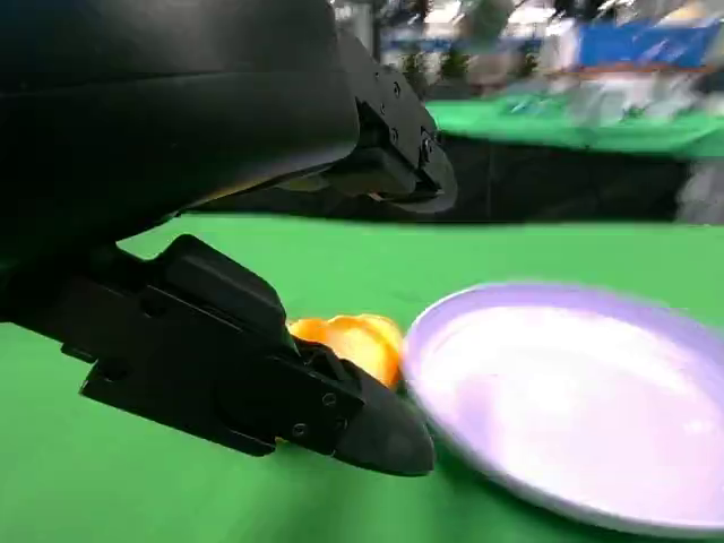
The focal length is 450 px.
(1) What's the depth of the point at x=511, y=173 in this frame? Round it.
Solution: 87 cm or so.
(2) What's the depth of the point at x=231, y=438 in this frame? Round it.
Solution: 9 cm or so.
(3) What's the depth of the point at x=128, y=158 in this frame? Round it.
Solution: 6 cm or so.
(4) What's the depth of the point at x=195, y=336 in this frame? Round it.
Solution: 8 cm or so.
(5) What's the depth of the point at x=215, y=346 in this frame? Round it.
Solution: 8 cm or so.
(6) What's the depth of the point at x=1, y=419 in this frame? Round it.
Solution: 24 cm or so.
